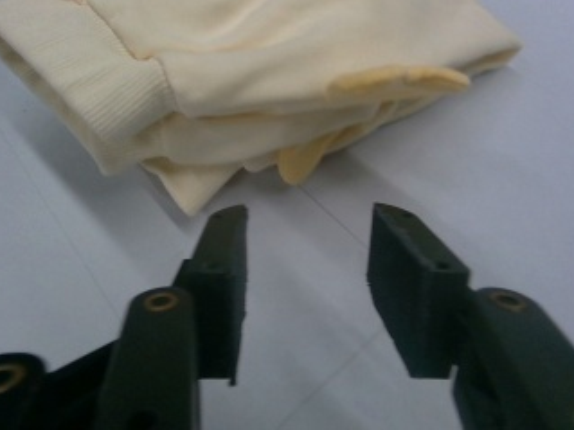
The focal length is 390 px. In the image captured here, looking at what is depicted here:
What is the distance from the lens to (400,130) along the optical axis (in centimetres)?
18.8

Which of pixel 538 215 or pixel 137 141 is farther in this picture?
pixel 538 215

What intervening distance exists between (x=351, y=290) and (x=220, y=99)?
0.281ft

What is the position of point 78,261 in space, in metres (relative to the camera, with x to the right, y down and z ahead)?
(-0.090, 0.020, 0.164)

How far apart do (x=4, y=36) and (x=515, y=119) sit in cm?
21.5

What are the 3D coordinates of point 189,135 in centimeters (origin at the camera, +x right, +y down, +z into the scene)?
(-3.5, -2.9, 14.0)

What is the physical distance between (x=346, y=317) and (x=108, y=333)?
0.092m

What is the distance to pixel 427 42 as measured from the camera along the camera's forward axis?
17.7 cm

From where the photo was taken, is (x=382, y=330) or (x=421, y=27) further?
(x=421, y=27)

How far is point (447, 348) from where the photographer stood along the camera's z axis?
0.250 ft

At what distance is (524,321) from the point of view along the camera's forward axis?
0.213ft

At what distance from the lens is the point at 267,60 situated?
13.1cm

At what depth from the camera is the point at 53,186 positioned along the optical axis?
0.601ft

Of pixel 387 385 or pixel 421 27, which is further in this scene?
pixel 421 27

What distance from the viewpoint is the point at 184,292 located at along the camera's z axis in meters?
0.071

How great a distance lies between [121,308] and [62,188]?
0.234ft

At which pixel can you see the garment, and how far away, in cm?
(252,71), 12.8 cm

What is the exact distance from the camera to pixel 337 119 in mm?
152
